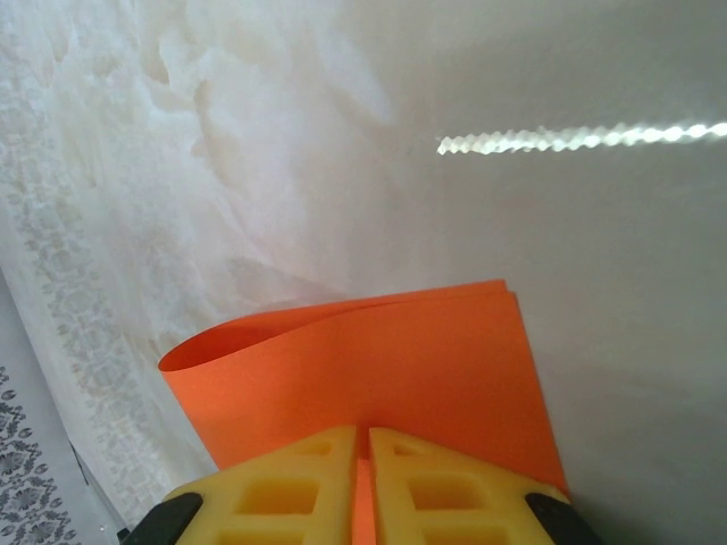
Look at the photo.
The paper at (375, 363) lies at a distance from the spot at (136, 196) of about 108 millimeters.
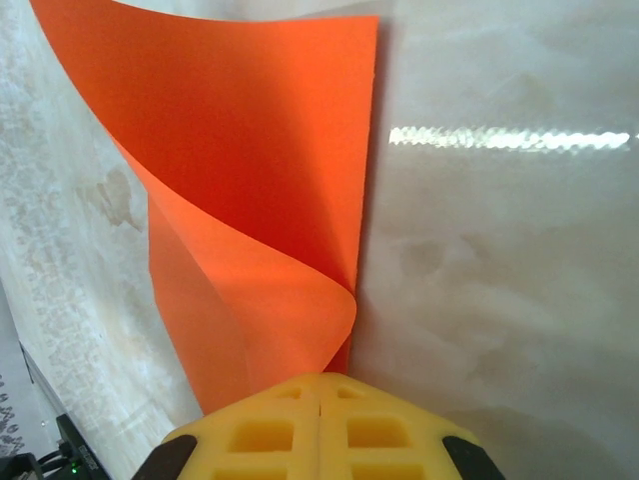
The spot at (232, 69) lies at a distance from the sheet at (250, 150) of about 19 millimeters.
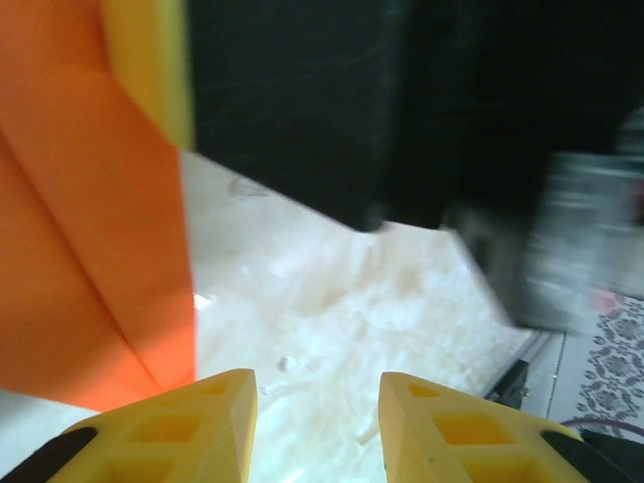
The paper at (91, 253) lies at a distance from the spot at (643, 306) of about 669 millimeters.
